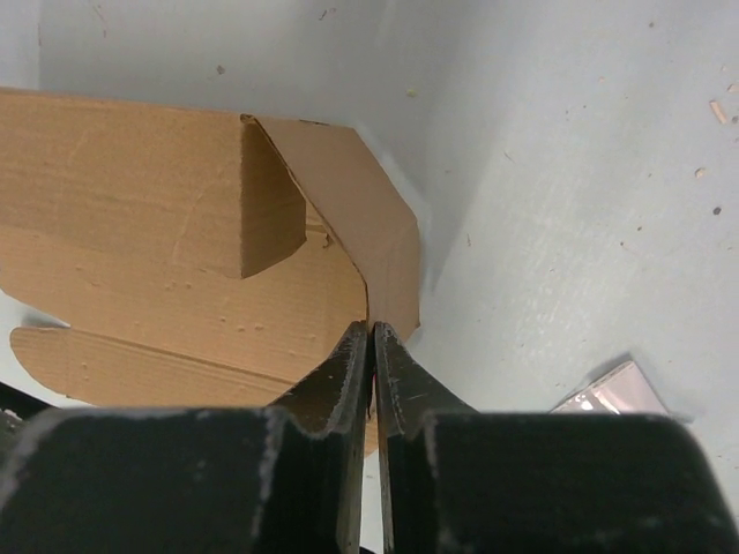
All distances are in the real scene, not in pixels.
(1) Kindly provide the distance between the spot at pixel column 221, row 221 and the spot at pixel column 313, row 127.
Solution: 55mm
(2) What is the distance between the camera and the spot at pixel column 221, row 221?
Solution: 136mm
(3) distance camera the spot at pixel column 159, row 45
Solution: 219mm
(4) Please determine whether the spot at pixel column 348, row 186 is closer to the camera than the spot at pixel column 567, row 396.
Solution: yes
